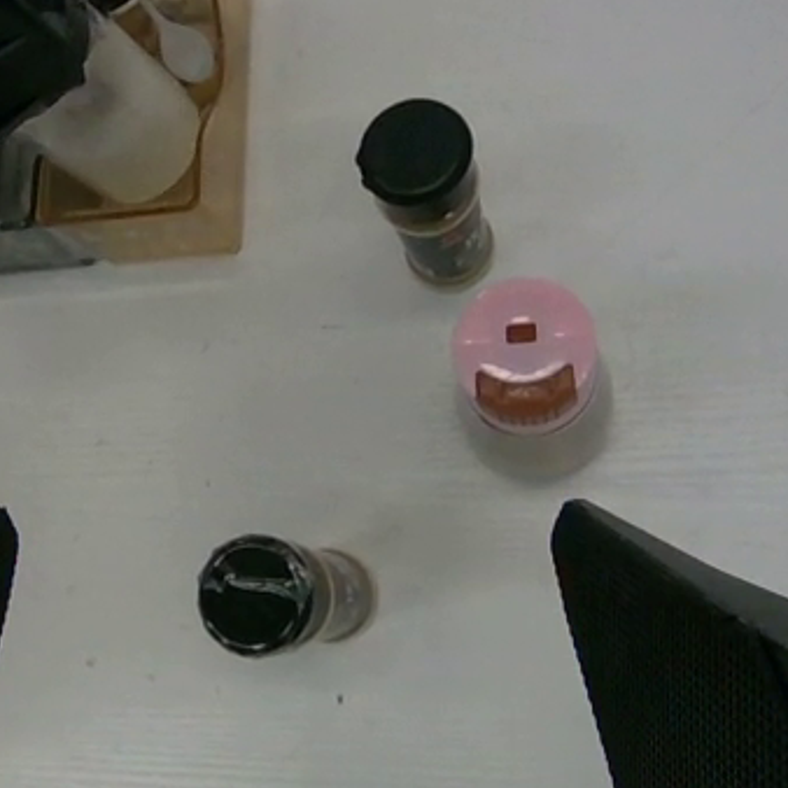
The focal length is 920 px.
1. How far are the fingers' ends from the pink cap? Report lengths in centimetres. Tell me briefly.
Distance from the fingertips to the pink cap: 17.0 centimetres.
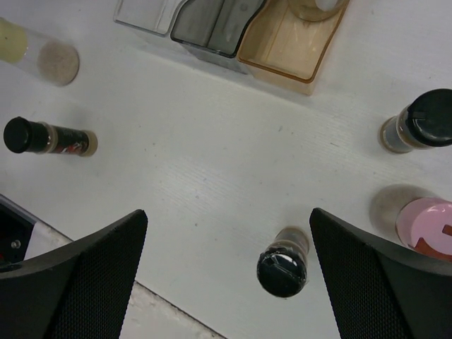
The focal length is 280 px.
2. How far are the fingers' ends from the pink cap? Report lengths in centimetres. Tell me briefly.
Distance from the fingertips to the pink cap: 14.6 centimetres.
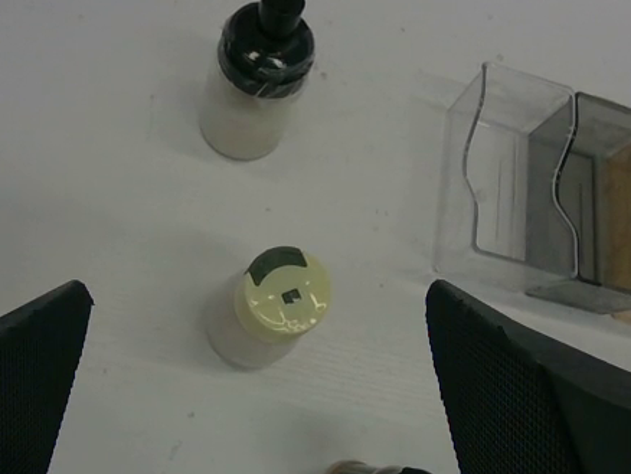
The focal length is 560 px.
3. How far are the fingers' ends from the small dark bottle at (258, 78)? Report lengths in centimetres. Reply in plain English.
Distance from the fingertips to the small dark bottle at (258, 78): 21.0 centimetres.
